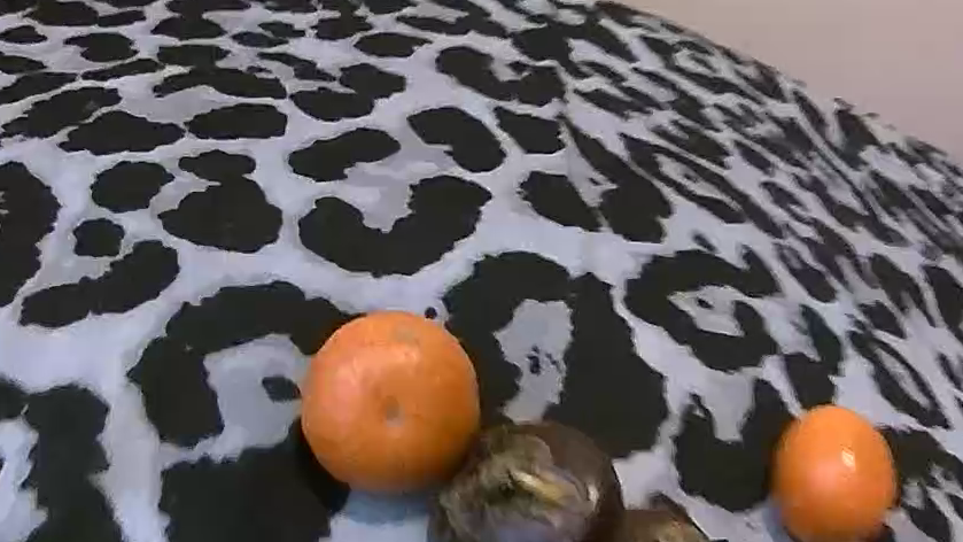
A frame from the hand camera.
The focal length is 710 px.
I'd like to know which is nearer the camera: the leopard-print tablecloth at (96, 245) or the dark purple fruit. Answer: The dark purple fruit.
Which is nearest the camera out of the large orange at (391, 400) and the smaller orange at (833, 478)? Answer: The large orange.
What is the true 3D distance from the dark purple fruit at (523, 503) to the leopard-print tablecloth? A rough figure will do. Answer: 5 inches.
dist the large orange at (391, 400) to the smaller orange at (833, 478)? A rough figure will do. Answer: 5 inches.
